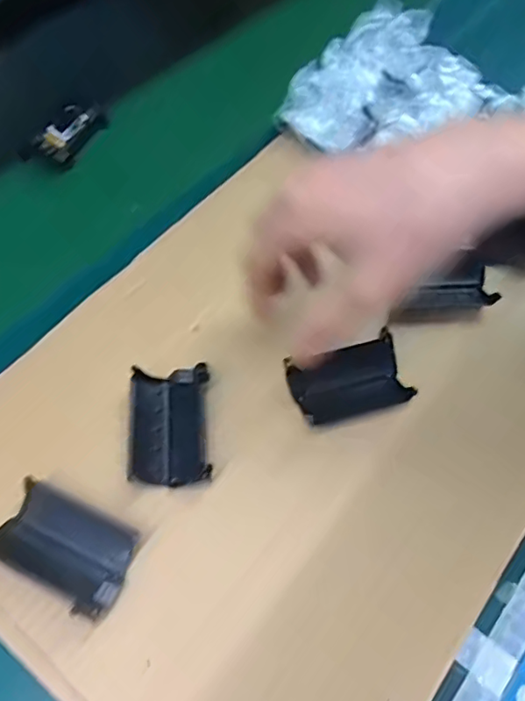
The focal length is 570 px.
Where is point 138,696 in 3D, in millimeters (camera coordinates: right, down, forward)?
(-59, 165, 274)

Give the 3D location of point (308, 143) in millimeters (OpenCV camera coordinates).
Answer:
(37, -165, 454)

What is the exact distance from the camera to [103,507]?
1.022 ft

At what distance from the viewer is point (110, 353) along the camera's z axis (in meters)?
0.376

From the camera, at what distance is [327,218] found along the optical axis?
0.258 meters

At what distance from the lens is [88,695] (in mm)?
273

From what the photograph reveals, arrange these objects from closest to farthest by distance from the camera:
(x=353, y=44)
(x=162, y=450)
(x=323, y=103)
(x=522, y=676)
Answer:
(x=162, y=450), (x=522, y=676), (x=323, y=103), (x=353, y=44)

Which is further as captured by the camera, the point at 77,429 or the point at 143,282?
the point at 143,282

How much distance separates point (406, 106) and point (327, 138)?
0.070 m

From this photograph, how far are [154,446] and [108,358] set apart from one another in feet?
0.252

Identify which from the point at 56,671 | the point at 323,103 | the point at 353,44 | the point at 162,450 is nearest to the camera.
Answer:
the point at 56,671

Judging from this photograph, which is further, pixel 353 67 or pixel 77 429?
pixel 353 67

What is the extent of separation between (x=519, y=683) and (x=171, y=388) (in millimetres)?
309

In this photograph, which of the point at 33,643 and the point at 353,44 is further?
the point at 353,44

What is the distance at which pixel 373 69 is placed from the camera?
18.86 inches

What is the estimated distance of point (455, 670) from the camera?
0.971 ft

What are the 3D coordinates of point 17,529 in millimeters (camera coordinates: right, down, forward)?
(-130, 95, 303)

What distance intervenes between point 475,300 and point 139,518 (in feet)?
0.845

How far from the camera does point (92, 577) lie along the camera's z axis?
0.293 metres

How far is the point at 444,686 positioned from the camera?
292 mm

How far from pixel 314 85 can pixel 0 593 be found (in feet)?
1.372

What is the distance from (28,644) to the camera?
0.928ft

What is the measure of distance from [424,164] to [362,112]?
0.249 meters
